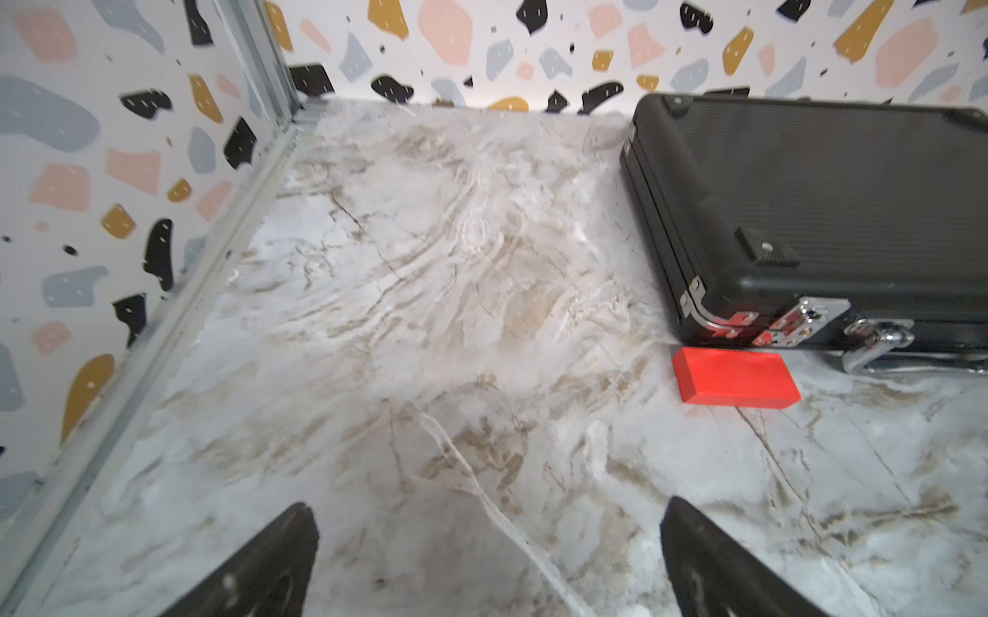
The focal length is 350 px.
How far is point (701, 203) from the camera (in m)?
0.214
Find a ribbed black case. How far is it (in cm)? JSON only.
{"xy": [856, 187], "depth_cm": 22.7}
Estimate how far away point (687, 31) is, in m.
0.370
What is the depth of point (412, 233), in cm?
27.8
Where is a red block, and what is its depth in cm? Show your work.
Location: (728, 378)
Edge pixels: (735, 406), (738, 351)
Span in pixels = sqrt((738 - 735)^2 + (406 - 351)^2) = 55 px
Real span ≈ 3.1 cm
Distance = focal length * real span / span in pixels = 350 * 3.1 / 55 = 19.7 cm
